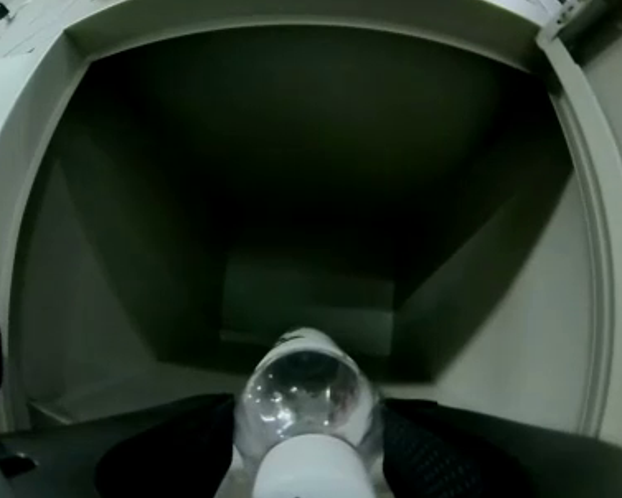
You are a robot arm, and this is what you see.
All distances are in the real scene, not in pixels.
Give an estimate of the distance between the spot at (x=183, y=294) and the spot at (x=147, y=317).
About 79 mm
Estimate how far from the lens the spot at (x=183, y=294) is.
About 302 mm
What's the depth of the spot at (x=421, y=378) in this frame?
About 273 mm
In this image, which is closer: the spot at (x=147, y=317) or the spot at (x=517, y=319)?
The spot at (x=517, y=319)
